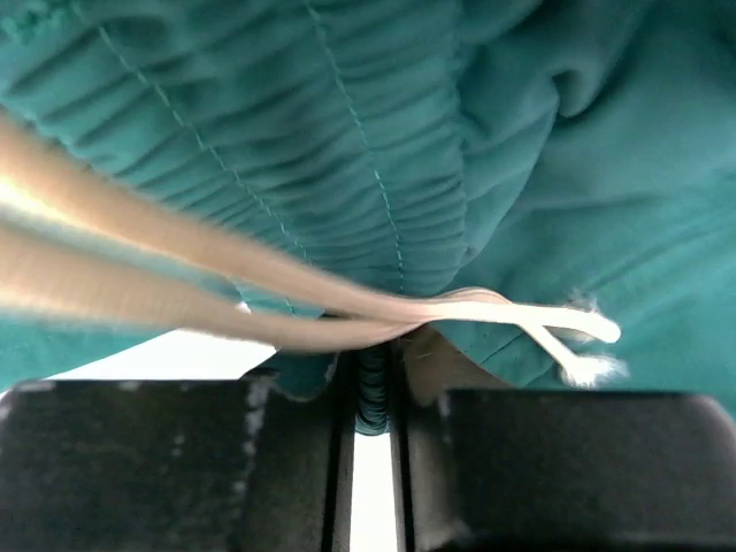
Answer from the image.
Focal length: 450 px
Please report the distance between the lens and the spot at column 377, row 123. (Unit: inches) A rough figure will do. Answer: Approximately 4 inches.
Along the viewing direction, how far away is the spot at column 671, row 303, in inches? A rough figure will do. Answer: I'd estimate 7 inches.
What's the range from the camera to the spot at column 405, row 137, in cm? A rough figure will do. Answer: 10 centimeters.
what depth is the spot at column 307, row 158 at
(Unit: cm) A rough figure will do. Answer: It's about 10 centimeters away.
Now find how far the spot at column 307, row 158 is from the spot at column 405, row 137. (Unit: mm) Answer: It comes to 23 millimeters.
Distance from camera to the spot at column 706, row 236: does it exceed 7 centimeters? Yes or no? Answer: yes
